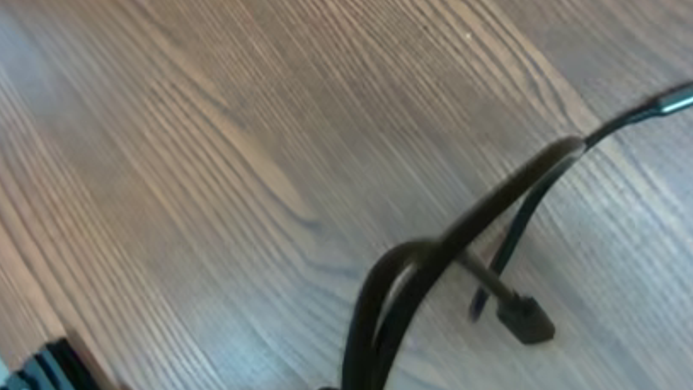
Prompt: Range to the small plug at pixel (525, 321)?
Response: 30.8 cm

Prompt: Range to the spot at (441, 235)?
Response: 32.3 cm

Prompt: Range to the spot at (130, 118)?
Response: 38.9 cm

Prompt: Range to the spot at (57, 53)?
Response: 40.9 cm

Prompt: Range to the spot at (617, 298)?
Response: 29.4 cm

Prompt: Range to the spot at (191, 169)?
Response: 37.4 cm

